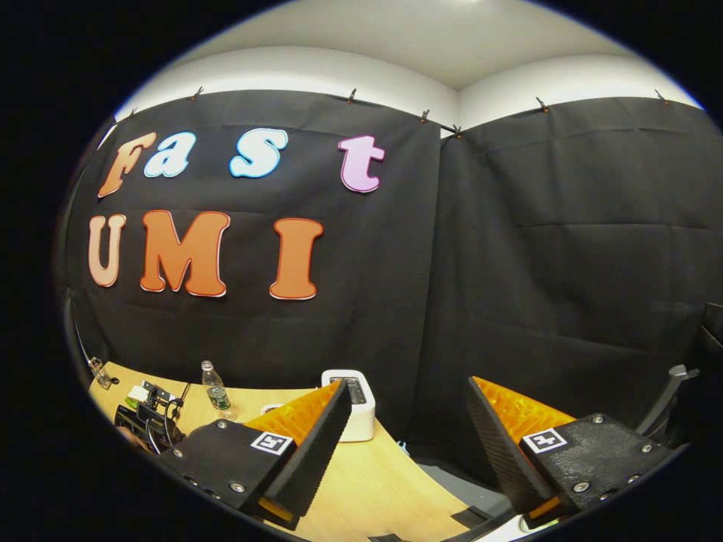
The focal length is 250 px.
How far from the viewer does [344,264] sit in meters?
0.780

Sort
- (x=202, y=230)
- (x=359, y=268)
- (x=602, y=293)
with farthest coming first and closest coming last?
1. (x=359, y=268)
2. (x=202, y=230)
3. (x=602, y=293)

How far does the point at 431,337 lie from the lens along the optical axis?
34.55 inches

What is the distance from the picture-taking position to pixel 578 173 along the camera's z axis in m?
0.411

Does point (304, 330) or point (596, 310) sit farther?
point (304, 330)

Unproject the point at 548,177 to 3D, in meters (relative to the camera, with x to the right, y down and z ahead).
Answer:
(0.542, -0.334, 0.507)

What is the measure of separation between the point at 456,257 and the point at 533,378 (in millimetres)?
558

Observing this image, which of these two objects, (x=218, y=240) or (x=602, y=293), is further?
(x=218, y=240)

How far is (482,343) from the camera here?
685 millimetres

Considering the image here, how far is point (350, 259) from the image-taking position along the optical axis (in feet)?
2.571

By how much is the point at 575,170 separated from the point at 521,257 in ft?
1.185

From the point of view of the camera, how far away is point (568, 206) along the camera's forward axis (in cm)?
45.6

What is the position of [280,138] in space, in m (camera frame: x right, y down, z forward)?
(-0.295, -0.496, 0.659)

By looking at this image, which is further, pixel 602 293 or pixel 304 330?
pixel 304 330

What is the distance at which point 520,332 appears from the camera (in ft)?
1.869

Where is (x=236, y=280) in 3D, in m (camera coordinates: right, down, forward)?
(-0.387, 0.029, 0.669)

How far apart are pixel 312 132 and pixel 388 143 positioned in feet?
0.966

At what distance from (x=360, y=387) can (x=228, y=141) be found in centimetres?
94.0

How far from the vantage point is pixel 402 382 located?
88.5cm

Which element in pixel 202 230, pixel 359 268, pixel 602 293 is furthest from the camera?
pixel 359 268

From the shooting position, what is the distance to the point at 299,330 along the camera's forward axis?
758 mm

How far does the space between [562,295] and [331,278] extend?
0.693 m

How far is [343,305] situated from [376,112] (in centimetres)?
85.7
